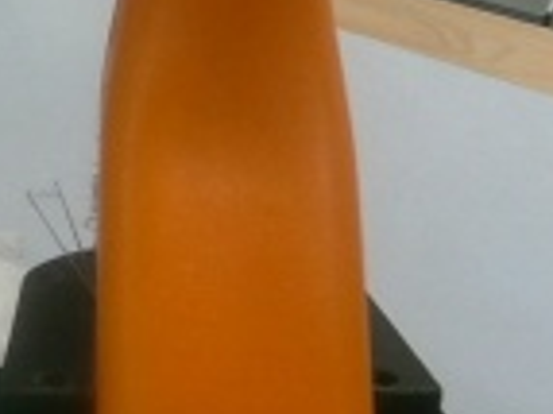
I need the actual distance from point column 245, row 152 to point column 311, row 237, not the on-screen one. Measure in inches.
Roughly 0.4 inches
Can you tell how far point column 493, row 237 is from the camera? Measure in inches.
Roughly 12.1 inches
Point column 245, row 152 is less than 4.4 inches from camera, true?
Yep
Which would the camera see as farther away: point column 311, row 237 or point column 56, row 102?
Point column 56, row 102
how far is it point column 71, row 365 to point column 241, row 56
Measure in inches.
Roughly 1.3 inches
